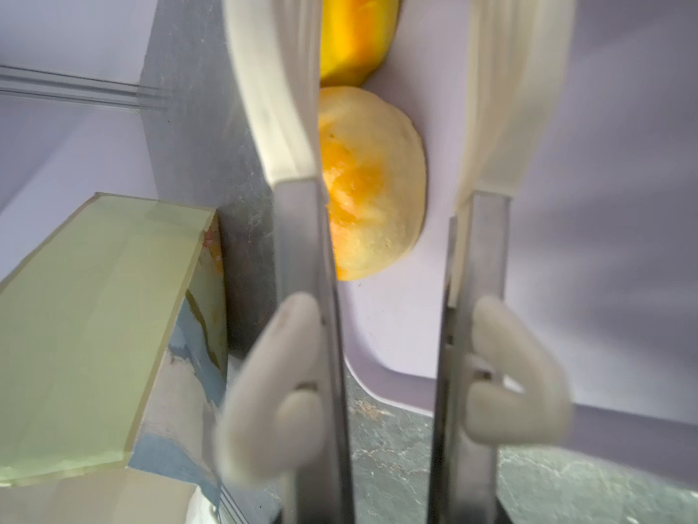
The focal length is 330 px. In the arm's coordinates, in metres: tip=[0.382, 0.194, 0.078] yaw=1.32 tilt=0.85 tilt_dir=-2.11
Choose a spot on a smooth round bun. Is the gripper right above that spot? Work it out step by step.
Smooth round bun: pixel (371, 144)
Spot straight below the gripper: (498, 378)
Error right in the picture ~ -0.041 m
Error up in the picture ~ 0.085 m
Picture right, in the arm's axes = (cos(yaw), sin(yaw)) = (cos(1.32), sin(1.32)) = (0.248, 0.969)
Picture up, in the arm's axes = (-sin(yaw), cos(yaw)) = (-0.969, 0.248)
Move = error right * picture right + error up * picture up = -0.041 * (0.248, 0.969) + 0.085 * (-0.969, 0.248) = (-0.093, -0.019) m
New position = tip + move = (0.382, 0.194) + (-0.093, -0.019) = (0.289, 0.175) m
Length of the move = sqrt((-0.093)**2 + (-0.019)**2) = 0.095 m
Lined up (within 0.02 m)? 0.095 >= 0.02, so no
